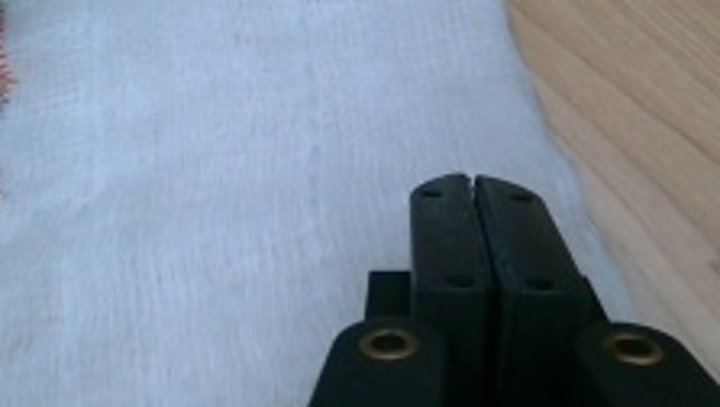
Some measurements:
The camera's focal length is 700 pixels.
Query: Which is closer to the camera if you compare the surface at (534, 405) and the surface at (56, 134)?
Result: the surface at (534, 405)
Query: What's farther from the viewpoint: the surface at (127, 405) or the cloth near (182, 150)?
Result: the cloth near (182, 150)
Query: Please tell me the depth of the surface at (427, 124) as seen from the camera. Measure in centimeters.
Result: 15.0cm
